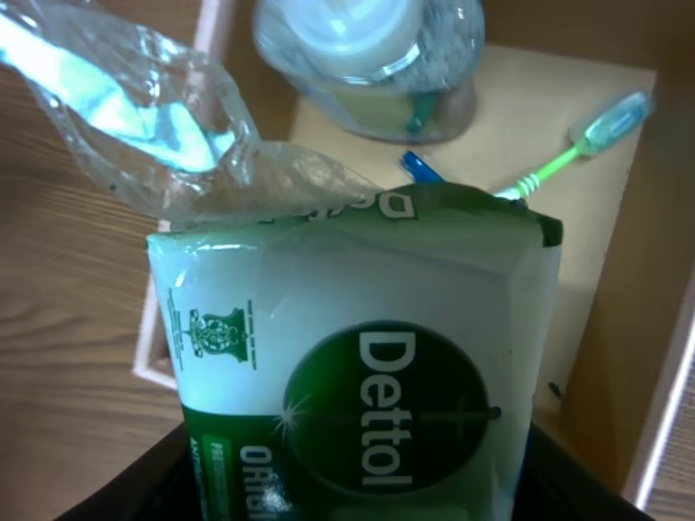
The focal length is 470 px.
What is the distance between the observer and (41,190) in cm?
31.4

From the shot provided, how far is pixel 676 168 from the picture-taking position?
0.178m

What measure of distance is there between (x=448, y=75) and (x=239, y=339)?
0.137 meters

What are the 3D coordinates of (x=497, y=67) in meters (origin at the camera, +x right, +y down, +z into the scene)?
(0.081, -0.104, 0.250)

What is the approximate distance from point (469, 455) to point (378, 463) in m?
0.013

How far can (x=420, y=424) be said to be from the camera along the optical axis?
6.3 cm

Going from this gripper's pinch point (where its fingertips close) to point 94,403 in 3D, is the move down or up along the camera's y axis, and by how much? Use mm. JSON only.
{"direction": "down", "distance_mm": 61}

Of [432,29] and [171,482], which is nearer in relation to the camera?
[171,482]

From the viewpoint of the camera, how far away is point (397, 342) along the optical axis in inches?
2.35

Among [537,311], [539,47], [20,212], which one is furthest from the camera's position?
[20,212]

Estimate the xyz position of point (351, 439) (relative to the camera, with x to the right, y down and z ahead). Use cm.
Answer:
(0.1, 2.4, 6.4)

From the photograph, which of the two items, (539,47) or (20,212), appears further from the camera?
(20,212)

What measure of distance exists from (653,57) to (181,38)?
259mm

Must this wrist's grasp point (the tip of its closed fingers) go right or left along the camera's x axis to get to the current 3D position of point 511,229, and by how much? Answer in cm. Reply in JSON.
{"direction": "right", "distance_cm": 1.9}

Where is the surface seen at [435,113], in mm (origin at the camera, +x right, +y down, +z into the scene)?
(38, -63, 201)

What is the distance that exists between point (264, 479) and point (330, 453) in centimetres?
1.1

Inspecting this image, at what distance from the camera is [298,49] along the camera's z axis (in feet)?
0.509

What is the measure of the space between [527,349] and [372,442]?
0.95 inches

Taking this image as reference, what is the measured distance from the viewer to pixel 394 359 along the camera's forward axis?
60 mm

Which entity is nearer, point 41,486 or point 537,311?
point 537,311

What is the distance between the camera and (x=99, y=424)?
314 mm

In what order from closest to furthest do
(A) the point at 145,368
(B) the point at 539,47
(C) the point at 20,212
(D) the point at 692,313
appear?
(D) the point at 692,313 < (A) the point at 145,368 < (B) the point at 539,47 < (C) the point at 20,212

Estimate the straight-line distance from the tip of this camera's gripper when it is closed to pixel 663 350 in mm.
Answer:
123

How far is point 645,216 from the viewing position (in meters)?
0.200

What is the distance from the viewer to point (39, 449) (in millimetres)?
326

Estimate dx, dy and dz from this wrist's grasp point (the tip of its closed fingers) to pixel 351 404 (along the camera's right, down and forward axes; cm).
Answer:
(-0.1, -1.5, -3.3)

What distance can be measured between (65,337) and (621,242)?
339 mm
